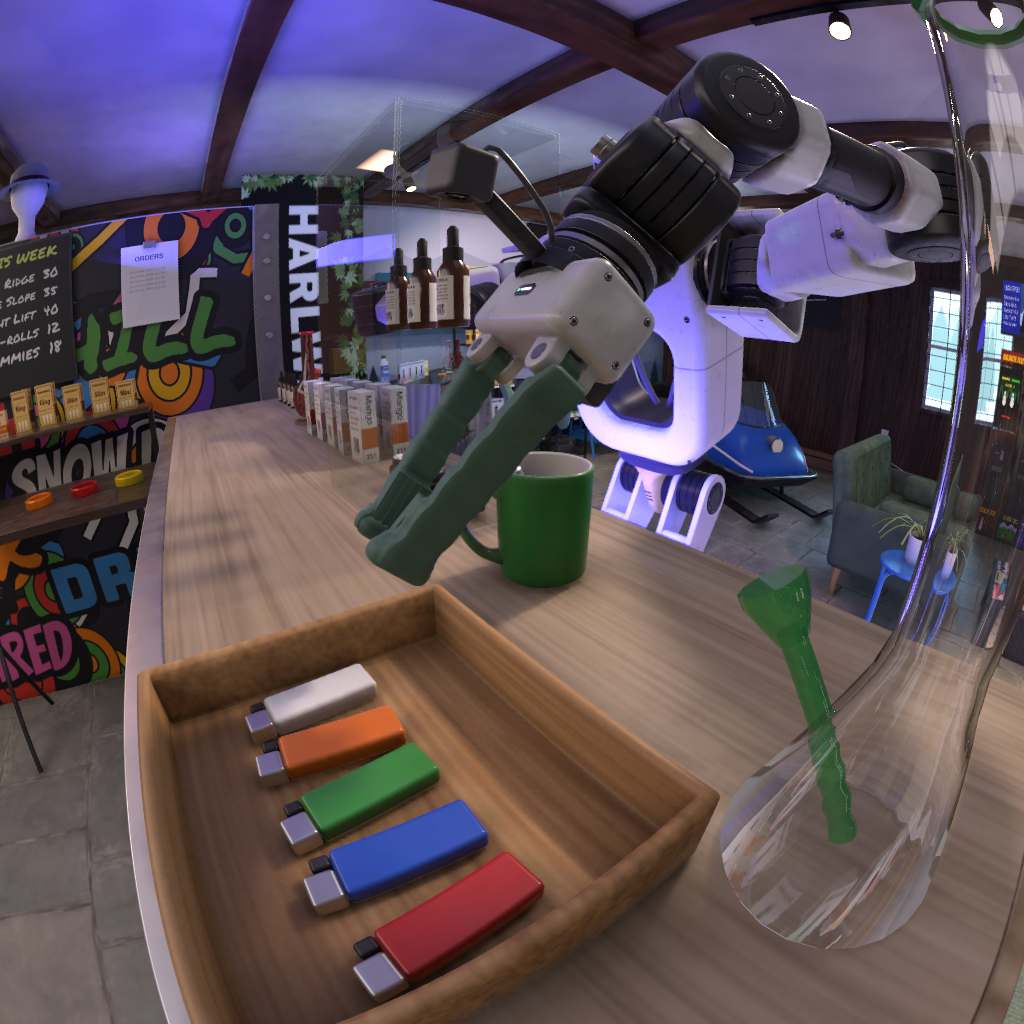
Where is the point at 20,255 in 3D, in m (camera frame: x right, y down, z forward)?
(-1.758, -0.918, 0.988)

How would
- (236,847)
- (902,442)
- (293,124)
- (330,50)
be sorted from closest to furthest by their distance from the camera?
(236,847), (330,50), (293,124), (902,442)

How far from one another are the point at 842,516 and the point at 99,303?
3311 mm

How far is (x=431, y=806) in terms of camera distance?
0.197 m

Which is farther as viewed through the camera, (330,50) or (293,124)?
(293,124)

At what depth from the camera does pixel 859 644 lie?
30.4 centimetres

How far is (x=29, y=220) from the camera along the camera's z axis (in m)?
0.981

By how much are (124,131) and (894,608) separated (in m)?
4.689

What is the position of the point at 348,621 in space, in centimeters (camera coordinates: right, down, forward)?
(-9.8, 6.5, 28.3)

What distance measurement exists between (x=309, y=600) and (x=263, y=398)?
1702 millimetres

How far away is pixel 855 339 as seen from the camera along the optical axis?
13.055ft

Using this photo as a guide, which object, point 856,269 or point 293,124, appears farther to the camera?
point 293,124

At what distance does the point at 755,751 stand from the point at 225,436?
1190 millimetres

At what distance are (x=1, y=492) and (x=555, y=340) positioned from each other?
2.193m

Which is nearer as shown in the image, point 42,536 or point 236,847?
point 236,847

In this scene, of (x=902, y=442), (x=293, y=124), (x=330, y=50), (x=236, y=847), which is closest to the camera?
(x=236, y=847)

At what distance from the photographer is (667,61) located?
1.270 m

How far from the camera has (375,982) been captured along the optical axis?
108 mm

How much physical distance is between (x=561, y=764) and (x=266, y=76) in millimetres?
2503

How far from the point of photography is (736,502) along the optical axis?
365.0cm

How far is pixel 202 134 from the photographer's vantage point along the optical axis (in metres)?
1.732

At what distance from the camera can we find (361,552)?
467 mm

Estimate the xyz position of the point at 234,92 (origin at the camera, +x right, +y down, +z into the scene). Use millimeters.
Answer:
(-1136, -1718, 1306)
